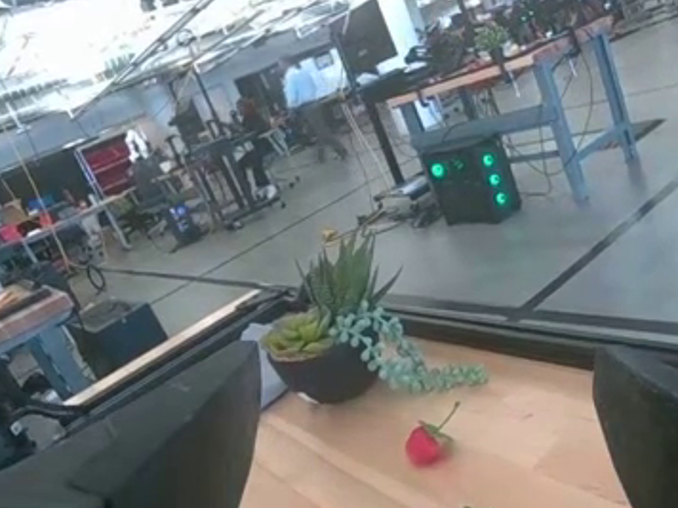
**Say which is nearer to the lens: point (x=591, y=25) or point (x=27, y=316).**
point (x=27, y=316)

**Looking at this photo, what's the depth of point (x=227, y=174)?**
about 4.28 m

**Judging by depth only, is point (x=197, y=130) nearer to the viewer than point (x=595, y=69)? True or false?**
false

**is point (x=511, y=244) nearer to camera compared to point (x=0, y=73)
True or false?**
true

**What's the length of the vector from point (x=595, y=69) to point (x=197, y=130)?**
about 2.53 m

